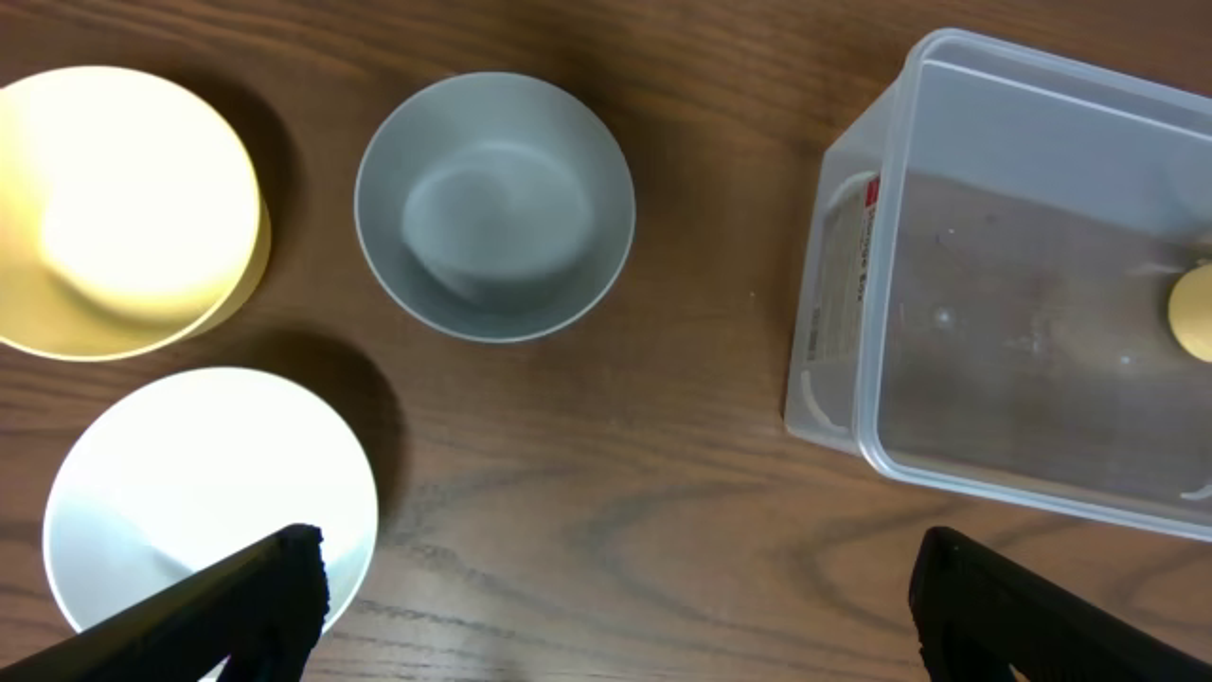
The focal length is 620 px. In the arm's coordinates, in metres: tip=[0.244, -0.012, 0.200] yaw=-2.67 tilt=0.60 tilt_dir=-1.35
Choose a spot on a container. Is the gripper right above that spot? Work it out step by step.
Container: pixel (995, 372)
Going straight down, the gripper lands at: (534, 460)
Gap right in the image: about 0.257 m
Gap up in the image: about 0.048 m
Image right, in the arm's axes = (cos(yaw), sin(yaw)) = (cos(-2.67), sin(-2.67)) = (-0.891, -0.454)
Image up, in the arm's axes = (-sin(yaw), cos(yaw)) = (0.454, -0.891)
Move = gap right * image right + gap up * image up = 0.257 * (-0.891, -0.454) + 0.048 * (0.454, -0.891) = (-0.207, -0.159) m
Goal = tip + move = (0.244, -0.012) + (-0.207, -0.159) = (0.037, -0.171) m
Distance to move = sqrt((-0.207)^2 + (-0.159)^2) = 0.261 m
Lined up (within 0.02 m)? 0.261 >= 0.02, so no
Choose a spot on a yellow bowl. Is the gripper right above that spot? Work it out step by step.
Yellow bowl: pixel (133, 209)
Going straight down, the gripper lands at: (534, 460)
Gap right in the image: about -0.189 m
Gap up in the image: about 0.116 m
Image right, in the arm's axes = (cos(yaw), sin(yaw)) = (cos(-2.67), sin(-2.67)) = (-0.891, -0.454)
Image up, in the arm's axes = (-sin(yaw), cos(yaw)) = (0.454, -0.891)
Move = gap right * image right + gap up * image up = -0.189 * (-0.891, -0.454) + 0.116 * (0.454, -0.891) = (0.221, -0.018) m
Goal = tip + move = (0.244, -0.012) + (0.221, -0.018) = (0.465, -0.030) m
Distance to move = sqrt(0.221^2 + (-0.018)^2) = 0.222 m
Lined up (within 0.02 m)? 0.222 >= 0.02, so no
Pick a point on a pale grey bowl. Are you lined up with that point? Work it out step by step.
Pale grey bowl: pixel (495, 192)
Going straight down, the gripper lands at: (534, 460)
Gap right in the image: about -0.023 m
Gap up in the image: about 0.133 m
Image right, in the arm's axes = (cos(yaw), sin(yaw)) = (cos(-2.67), sin(-2.67)) = (-0.891, -0.454)
Image up, in the arm's axes = (-sin(yaw), cos(yaw)) = (0.454, -0.891)
Move = gap right * image right + gap up * image up = -0.023 * (-0.891, -0.454) + 0.133 * (0.454, -0.891) = (0.081, -0.108) m
Goal = tip + move = (0.244, -0.012) + (0.081, -0.108) = (0.325, -0.120) m
Distance to move = sqrt(0.081^2 + (-0.108)^2) = 0.135 m
Lined up (within 0.02 m)? 0.135 >= 0.02, so no
